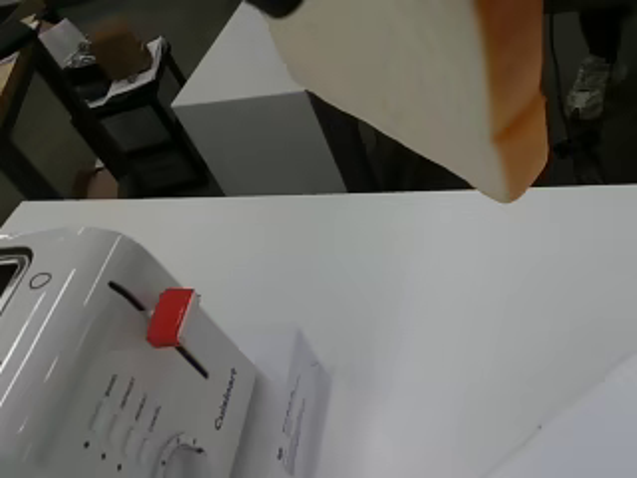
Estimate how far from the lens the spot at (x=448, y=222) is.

57.9 cm

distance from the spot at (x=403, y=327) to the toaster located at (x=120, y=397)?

26.3 cm

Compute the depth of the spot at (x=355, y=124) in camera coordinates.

151.1 cm

